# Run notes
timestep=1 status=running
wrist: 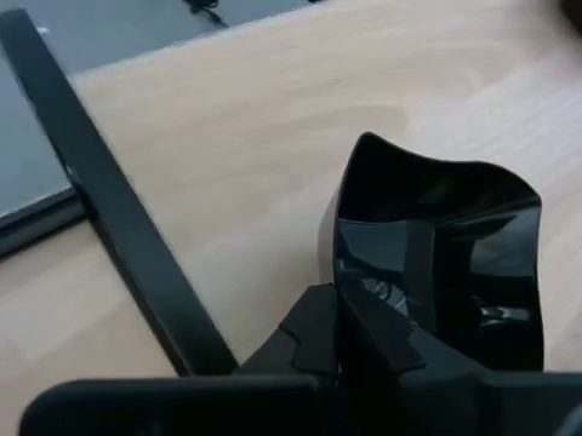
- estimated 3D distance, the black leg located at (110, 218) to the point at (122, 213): 0.004 metres
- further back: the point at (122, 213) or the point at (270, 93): the point at (270, 93)
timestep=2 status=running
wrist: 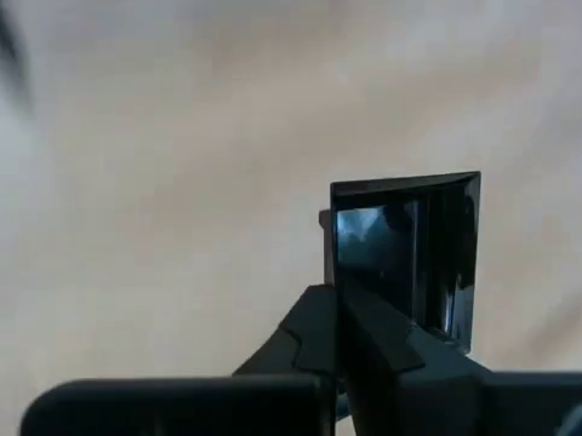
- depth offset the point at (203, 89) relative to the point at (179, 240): 0.041 metres
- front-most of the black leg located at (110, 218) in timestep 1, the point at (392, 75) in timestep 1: the black leg located at (110, 218) in timestep 1
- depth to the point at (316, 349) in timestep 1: 0.066 metres
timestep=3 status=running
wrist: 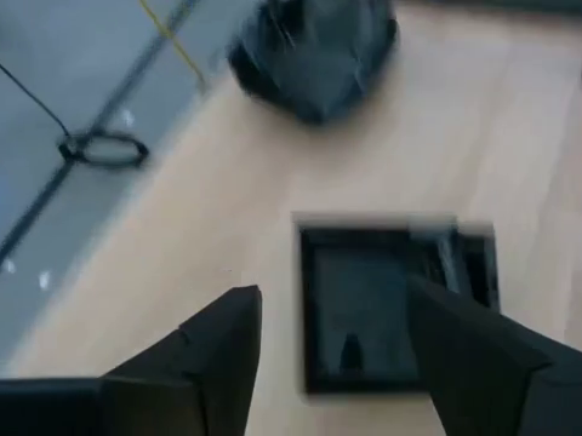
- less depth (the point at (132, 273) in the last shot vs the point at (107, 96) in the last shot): the point at (132, 273) in the last shot
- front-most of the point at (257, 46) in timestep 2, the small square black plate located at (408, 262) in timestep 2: the small square black plate located at (408, 262) in timestep 2
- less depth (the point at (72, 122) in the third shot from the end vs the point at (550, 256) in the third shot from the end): the point at (72, 122) in the third shot from the end
